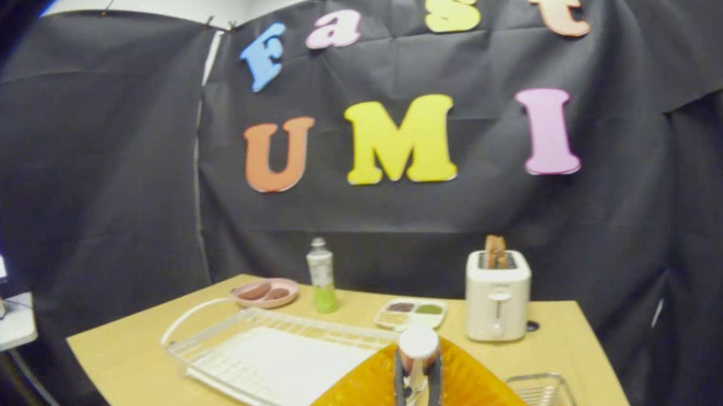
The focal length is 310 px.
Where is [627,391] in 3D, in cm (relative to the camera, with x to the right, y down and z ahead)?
(86.7, 73.9, 51.7)

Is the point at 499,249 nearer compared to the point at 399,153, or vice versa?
the point at 499,249

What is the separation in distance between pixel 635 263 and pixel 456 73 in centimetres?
87.7

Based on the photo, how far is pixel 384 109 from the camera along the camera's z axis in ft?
3.03

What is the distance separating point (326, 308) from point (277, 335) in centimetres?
18.6

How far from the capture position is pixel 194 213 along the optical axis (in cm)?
121.2

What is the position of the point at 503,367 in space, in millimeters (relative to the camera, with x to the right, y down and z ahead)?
(230, 324, 406)

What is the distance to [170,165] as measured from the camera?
109.8 centimetres

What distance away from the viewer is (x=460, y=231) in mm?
846

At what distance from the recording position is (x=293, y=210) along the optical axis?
1052mm

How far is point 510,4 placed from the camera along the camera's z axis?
0.74 m

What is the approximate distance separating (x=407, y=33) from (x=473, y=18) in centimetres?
23.2

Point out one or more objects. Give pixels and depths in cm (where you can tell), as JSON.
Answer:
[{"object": "dish rack", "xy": [259, 340], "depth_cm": 55.9}, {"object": "spoon", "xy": [418, 347]}, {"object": "toaster", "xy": [498, 295], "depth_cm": 49.3}, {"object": "worktop", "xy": [543, 340], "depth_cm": 47.6}]

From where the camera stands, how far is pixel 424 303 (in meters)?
0.76

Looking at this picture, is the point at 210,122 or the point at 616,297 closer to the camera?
the point at 616,297

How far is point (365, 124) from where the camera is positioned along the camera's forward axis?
94.9cm

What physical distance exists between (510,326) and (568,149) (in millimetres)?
597
